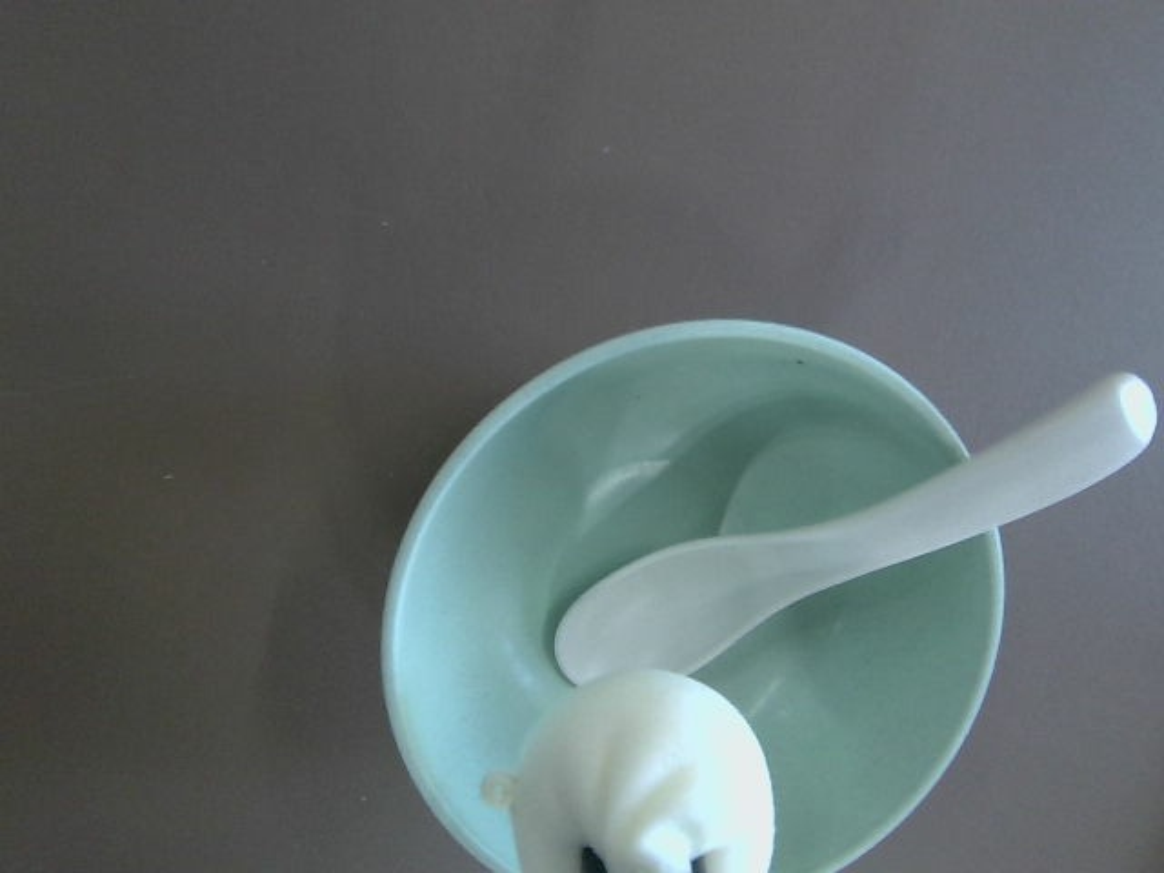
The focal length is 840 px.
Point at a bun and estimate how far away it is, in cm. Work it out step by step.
Position in the image: (646, 782)
Edges: (521, 772), (768, 772)
Apparent size = 768 - 521 = 247 px
True size ≈ 4.0 cm
Distance from the camera = focal length * true size / apparent size = 840 * 4.0 / 247 = 13.6 cm
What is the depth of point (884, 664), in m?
0.21
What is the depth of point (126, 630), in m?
0.21
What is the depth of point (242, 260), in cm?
19.6
